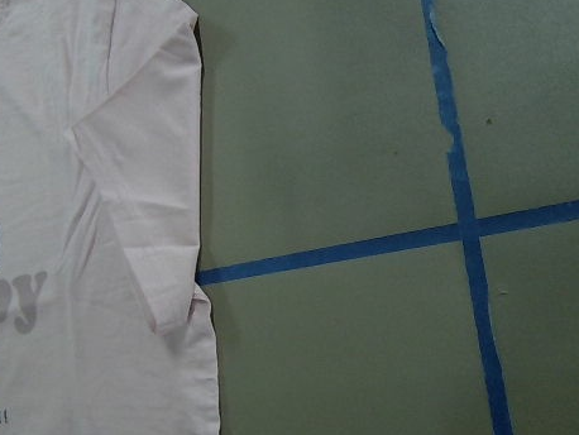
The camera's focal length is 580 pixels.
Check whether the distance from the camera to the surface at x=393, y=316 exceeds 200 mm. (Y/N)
Y
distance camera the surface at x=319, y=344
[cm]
35.0 cm
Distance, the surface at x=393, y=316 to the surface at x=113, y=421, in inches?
8.4 in
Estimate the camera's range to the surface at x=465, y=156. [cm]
32.3 cm
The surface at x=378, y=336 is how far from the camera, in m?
0.335 m
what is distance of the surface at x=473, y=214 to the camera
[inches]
12.5 in
